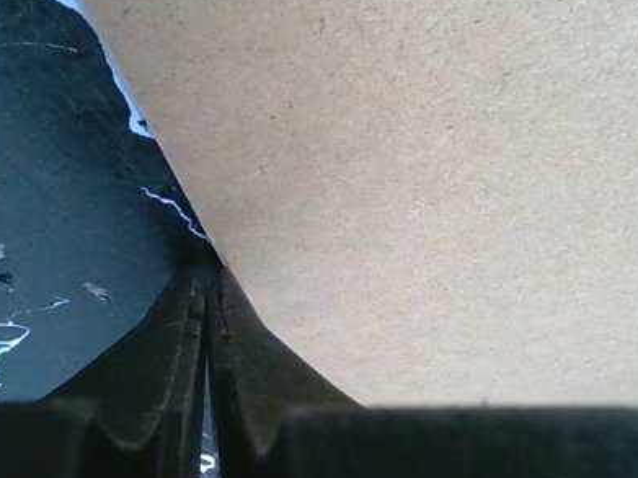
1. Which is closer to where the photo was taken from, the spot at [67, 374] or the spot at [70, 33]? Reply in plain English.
It looks like the spot at [70, 33] is nearer.
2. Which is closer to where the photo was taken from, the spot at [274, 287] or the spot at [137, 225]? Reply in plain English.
It looks like the spot at [137, 225] is nearer.
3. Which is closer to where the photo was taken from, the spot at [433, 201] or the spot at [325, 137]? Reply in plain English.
It looks like the spot at [325, 137] is nearer.
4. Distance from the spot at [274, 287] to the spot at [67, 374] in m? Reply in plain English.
Somewhere around 0.056 m.
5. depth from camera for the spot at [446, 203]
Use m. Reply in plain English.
Around 0.141 m.
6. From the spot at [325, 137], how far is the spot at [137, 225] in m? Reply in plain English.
0.039 m or so.
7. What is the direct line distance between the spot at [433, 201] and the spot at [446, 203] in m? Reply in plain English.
It comes to 0.003 m.
